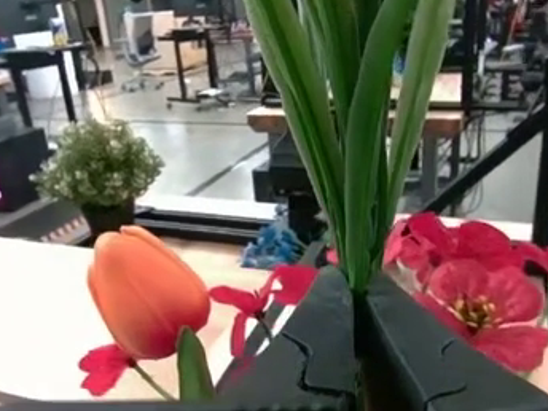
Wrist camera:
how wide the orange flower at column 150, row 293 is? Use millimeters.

Close to 38 mm.

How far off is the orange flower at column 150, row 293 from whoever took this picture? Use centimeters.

15.4 cm from the camera.

